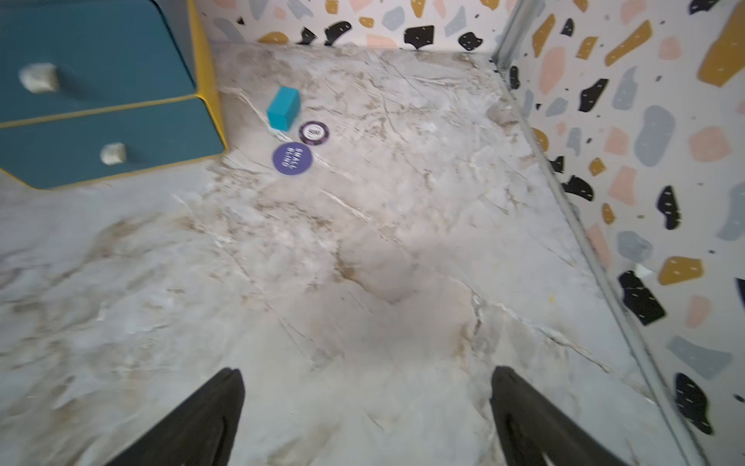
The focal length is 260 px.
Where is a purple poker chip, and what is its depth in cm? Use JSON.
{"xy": [293, 157], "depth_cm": 32.1}
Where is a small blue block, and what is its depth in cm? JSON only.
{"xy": [283, 110], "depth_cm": 32.7}
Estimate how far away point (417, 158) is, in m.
0.343
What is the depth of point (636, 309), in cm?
30.9
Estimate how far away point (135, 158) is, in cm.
27.9
